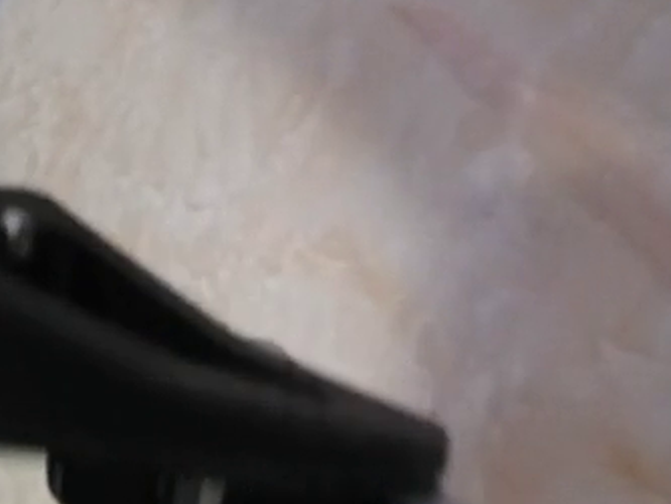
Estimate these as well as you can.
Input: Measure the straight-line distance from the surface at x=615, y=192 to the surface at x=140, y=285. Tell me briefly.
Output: The straight-line distance between the surface at x=615, y=192 and the surface at x=140, y=285 is 10.4 centimetres.
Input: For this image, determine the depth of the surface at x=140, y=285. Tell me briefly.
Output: The estimated depth of the surface at x=140, y=285 from the camera is 13.7 centimetres.
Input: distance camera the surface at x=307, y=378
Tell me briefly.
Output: From where the picture was taken, the surface at x=307, y=378 is about 12.9 centimetres away.
